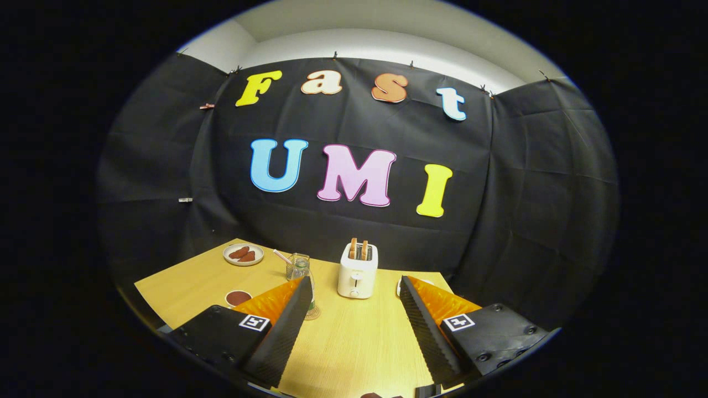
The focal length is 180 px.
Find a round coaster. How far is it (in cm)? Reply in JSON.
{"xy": [313, 314], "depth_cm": 44.9}
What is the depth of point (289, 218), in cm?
87.6
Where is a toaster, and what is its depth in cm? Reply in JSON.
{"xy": [357, 268], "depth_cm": 53.3}
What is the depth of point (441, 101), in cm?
75.9
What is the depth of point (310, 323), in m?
0.402
